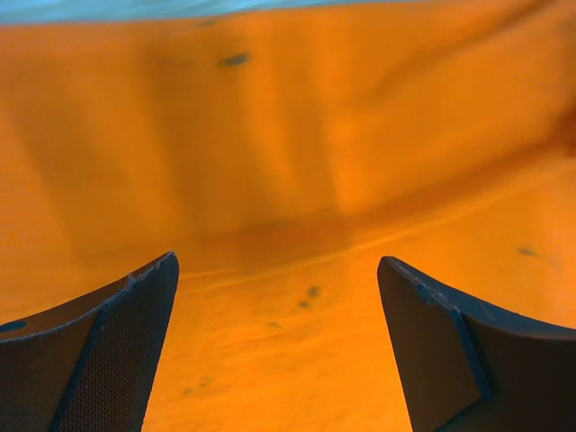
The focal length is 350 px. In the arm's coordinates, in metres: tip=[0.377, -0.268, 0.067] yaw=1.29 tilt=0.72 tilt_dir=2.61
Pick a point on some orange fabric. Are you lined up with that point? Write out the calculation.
Orange fabric: at (405, 130)
Spot straight below the gripper: (263, 235)
Gap right in the image ≈ 0.078 m
Gap up in the image ≈ 0.057 m
Image right, in the arm's axes = (cos(yaw), sin(yaw)) = (cos(1.29), sin(1.29)) = (0.277, 0.961)
Image up, in the arm's axes = (-sin(yaw), cos(yaw)) = (-0.961, 0.277)
Move = gap right · image right + gap up · image up = 0.078 · (0.277, 0.961) + 0.057 · (-0.961, 0.277) = (-0.033, 0.091) m
Target = tip + move = (0.377, -0.268) + (-0.033, 0.091) = (0.344, -0.177) m
Distance to move = √((-0.033)² + 0.091²) = 0.097 m
Lined up (within 0.02 m)? 0.097 ≥ 0.02, so no
